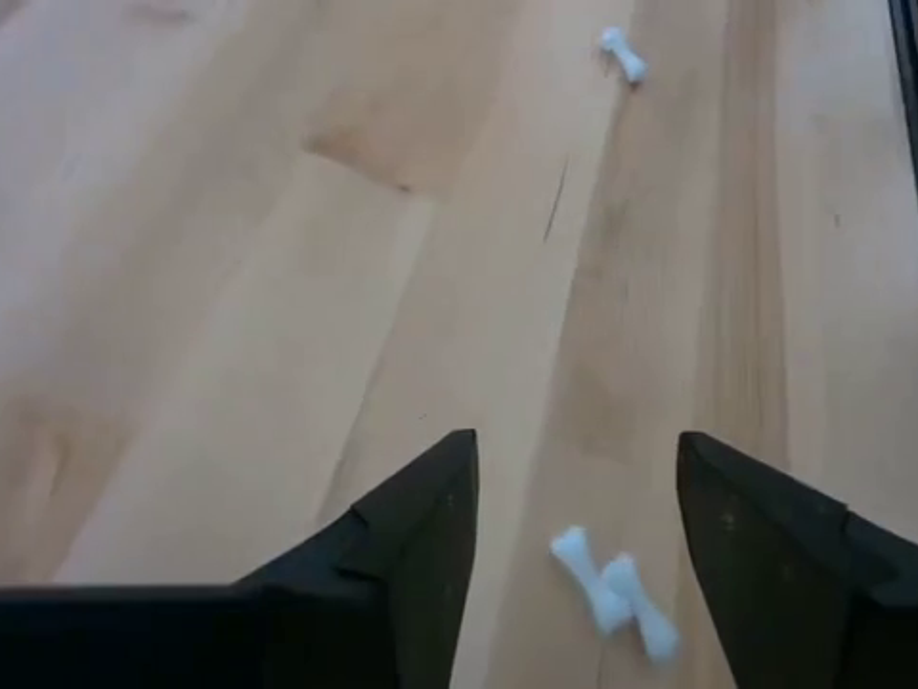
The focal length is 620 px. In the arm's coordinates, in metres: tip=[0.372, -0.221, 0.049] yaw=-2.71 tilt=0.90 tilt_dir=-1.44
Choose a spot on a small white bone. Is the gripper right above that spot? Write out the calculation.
Small white bone: pixel (570, 546)
Going straight down, the gripper lands at: (495, 522)
Offset right in the picture ≈ 0.019 m
Offset up in the picture ≈ -0.004 m
Picture right, in the arm's axes = (cos(yaw), sin(yaw)) = (cos(-2.71), sin(-2.71)) = (-0.908, -0.418)
Picture up, in the arm's axes = (-sin(yaw), cos(yaw)) = (0.418, -0.908)
Move = offset right · picture right + offset up · picture up = 0.019 · (-0.908, -0.418) + (-0.004) · (0.418, -0.908) = (-0.019, -0.004) m
Goal = tip + move = (0.372, -0.221) + (-0.019, -0.004) = (0.353, -0.225) m
Distance to move = √((-0.019)² + (-0.004)²) = 0.019 m
Lined up (within 0.02 m)? 0.019 < 0.02, so yes
